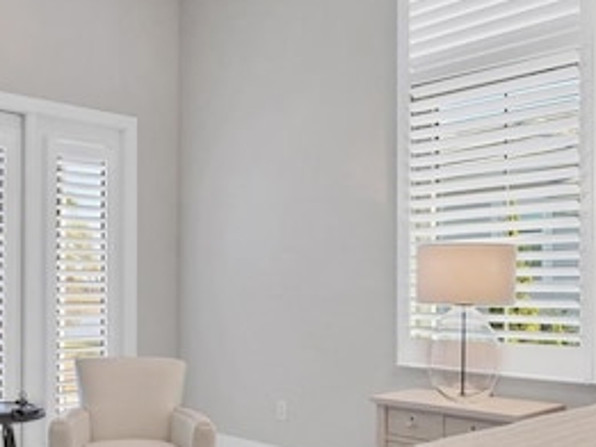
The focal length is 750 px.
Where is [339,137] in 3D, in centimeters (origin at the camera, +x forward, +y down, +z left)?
(460, -49, -21)

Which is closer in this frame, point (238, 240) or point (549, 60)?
point (549, 60)

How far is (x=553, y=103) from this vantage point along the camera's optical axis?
378 centimetres

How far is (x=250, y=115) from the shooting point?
5.10m

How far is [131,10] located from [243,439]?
3.05 meters

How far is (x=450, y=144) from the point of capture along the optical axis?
13.4ft

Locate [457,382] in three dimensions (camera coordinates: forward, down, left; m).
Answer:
(3.91, 0.79, -0.76)

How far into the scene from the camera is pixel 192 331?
5.31 metres

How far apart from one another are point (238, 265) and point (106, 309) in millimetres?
938

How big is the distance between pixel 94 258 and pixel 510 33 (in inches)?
107

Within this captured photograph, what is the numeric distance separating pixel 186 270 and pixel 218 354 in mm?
671

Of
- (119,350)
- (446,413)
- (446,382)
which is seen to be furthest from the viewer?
(119,350)

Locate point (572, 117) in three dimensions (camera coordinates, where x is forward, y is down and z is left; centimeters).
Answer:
(372, -45, -117)

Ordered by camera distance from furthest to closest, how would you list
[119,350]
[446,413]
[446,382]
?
[119,350], [446,382], [446,413]

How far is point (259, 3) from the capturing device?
16.7 ft

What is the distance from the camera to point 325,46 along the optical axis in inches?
186

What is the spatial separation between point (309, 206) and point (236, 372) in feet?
4.05

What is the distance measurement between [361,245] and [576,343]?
1262 mm

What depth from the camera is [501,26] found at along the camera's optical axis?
397cm

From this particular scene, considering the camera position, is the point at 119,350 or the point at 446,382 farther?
the point at 119,350

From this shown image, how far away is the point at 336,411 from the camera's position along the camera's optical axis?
4.46m

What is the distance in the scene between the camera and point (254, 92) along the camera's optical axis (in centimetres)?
508
